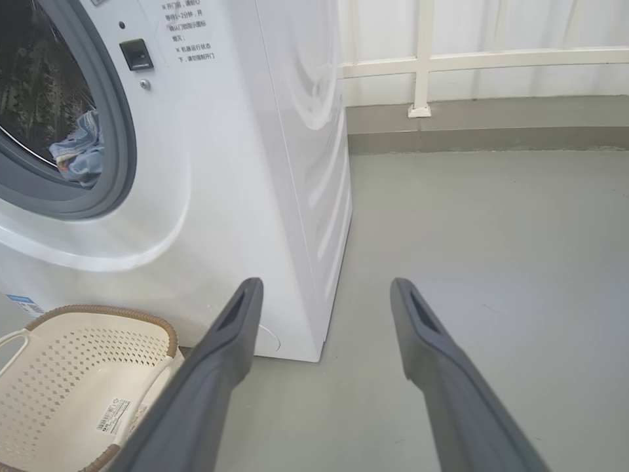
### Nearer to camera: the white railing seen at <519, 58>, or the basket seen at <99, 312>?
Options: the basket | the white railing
the basket

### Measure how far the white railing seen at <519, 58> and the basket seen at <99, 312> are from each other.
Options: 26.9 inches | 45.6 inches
45.6 inches

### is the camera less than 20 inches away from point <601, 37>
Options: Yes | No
No

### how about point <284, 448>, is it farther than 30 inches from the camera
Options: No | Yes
No

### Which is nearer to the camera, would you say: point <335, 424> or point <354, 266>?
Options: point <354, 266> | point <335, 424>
point <335, 424>

